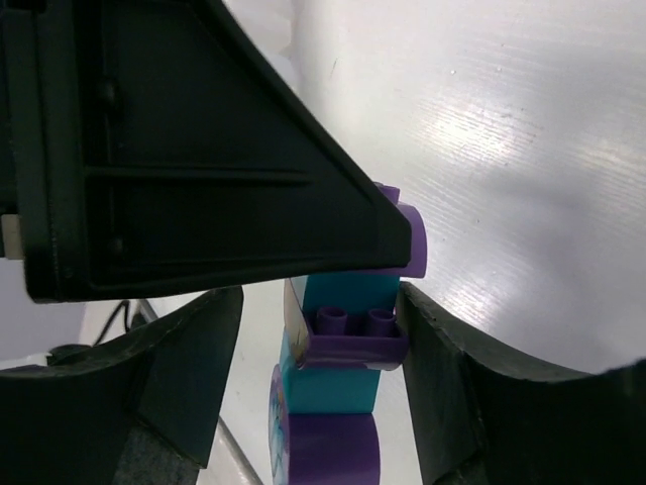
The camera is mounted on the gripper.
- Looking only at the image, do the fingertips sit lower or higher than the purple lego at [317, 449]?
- higher
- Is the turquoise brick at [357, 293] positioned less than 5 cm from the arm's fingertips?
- yes
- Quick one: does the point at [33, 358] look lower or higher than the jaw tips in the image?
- lower
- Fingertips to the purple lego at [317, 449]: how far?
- 5.4 cm
